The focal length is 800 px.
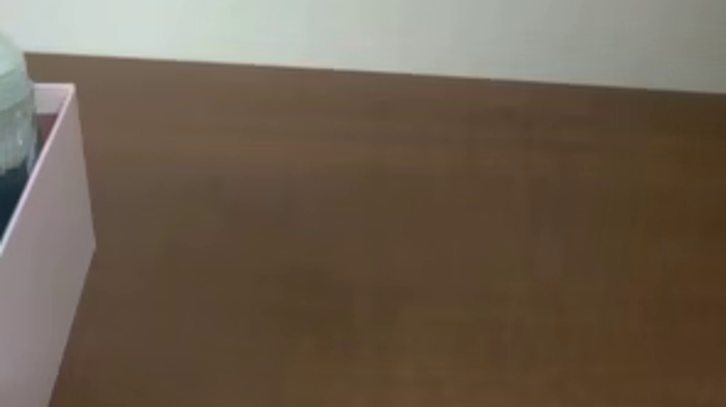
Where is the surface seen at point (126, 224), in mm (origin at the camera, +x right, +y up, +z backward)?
(-128, -11, -428)

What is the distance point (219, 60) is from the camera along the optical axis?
62.5 cm

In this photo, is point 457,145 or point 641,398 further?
point 457,145

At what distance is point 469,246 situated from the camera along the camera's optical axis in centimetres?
43.3

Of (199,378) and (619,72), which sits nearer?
(199,378)

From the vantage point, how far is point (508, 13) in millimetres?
602

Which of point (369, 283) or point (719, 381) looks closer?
point (719, 381)

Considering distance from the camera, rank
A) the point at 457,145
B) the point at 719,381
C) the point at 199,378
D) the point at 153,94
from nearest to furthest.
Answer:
1. the point at 199,378
2. the point at 719,381
3. the point at 457,145
4. the point at 153,94

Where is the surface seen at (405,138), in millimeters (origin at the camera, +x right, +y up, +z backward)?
(28, 44, -533)

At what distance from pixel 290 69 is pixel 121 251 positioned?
25.5cm

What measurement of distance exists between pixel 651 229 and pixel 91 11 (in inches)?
17.12

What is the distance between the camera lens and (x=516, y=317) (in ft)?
1.270

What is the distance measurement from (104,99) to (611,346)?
37.1cm

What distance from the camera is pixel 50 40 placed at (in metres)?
0.620

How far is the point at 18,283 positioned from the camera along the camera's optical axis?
10.82 inches

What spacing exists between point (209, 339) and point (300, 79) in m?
0.287

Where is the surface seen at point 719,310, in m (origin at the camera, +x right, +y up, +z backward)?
(0.175, -0.052, -0.403)

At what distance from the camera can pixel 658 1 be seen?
0.596 m

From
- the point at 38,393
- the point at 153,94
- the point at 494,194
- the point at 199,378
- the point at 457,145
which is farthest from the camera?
the point at 153,94

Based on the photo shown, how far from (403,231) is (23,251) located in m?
0.214

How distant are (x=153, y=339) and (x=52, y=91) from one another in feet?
0.399

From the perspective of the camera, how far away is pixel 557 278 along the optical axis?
0.416 metres

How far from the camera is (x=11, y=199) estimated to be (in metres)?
0.294
